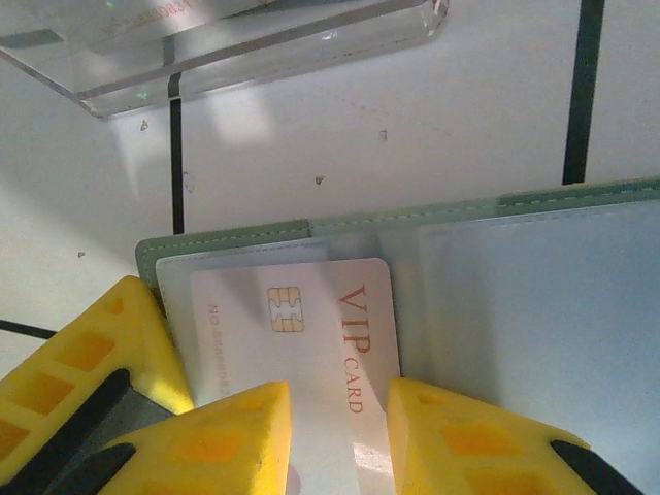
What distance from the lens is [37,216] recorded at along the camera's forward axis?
14.1cm

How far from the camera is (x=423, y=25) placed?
8.6cm

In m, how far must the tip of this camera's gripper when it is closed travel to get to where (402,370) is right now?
0.016

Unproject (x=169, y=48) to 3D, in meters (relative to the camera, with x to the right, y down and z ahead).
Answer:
(-0.041, -0.052, 0.103)

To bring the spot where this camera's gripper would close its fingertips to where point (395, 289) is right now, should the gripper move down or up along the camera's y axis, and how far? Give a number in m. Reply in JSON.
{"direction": "up", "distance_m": 0.026}

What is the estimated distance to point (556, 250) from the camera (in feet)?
0.261

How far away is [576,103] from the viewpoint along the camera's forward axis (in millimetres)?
80

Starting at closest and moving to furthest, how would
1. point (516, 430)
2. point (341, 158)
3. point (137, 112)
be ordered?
point (516, 430), point (341, 158), point (137, 112)

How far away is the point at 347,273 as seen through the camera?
95 millimetres

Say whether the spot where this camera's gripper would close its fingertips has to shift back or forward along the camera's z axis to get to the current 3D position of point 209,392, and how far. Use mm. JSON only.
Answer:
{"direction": "forward", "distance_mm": 19}

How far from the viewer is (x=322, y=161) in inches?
3.96

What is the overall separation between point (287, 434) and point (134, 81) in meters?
0.099

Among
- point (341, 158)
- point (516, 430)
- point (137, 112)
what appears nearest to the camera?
point (516, 430)

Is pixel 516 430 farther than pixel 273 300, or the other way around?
pixel 273 300

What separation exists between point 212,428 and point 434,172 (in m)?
0.069

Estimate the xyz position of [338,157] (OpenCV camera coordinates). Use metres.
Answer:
(0.002, -0.023, 0.099)

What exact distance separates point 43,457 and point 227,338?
0.148 feet

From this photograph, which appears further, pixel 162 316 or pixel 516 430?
pixel 162 316

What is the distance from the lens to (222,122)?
0.109m

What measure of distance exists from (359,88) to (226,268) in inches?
2.19

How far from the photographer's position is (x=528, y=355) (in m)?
0.083

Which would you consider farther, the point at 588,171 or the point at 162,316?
the point at 162,316

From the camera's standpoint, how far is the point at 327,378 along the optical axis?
0.099m

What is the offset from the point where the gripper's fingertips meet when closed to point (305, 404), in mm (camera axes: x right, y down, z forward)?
(-8, 4, 9)

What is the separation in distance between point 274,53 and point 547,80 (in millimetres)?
60

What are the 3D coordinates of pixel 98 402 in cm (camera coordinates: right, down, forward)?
(-4.6, 3.0, 8.0)

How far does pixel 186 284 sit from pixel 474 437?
0.262 feet
